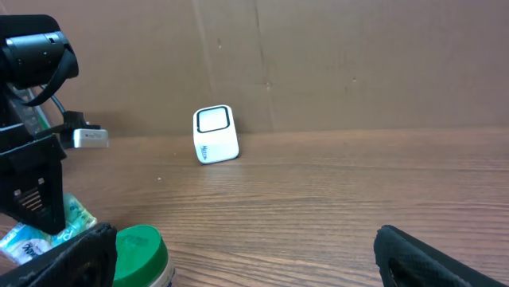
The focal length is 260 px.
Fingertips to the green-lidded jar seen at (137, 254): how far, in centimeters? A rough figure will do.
approx. 19 centimeters
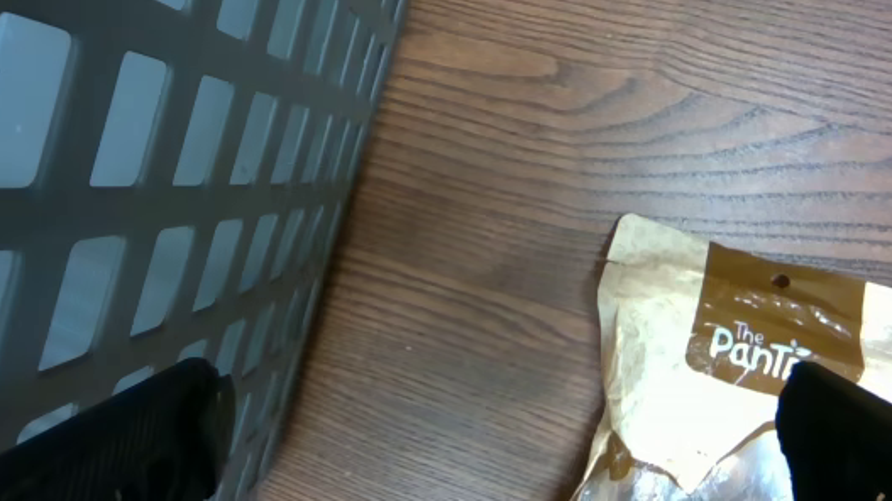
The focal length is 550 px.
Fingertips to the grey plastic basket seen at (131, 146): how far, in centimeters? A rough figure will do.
approx. 9 centimeters
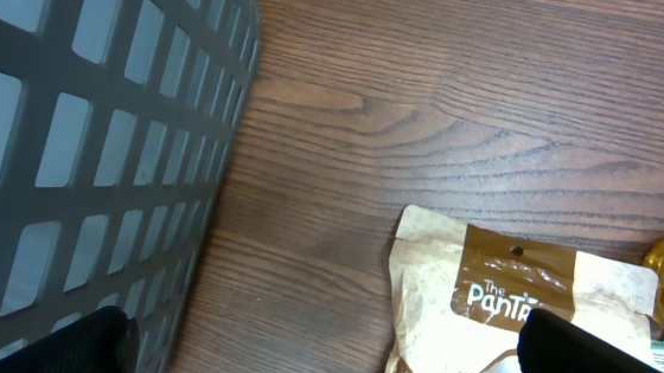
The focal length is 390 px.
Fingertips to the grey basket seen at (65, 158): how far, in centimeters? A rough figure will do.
approx. 9 centimeters
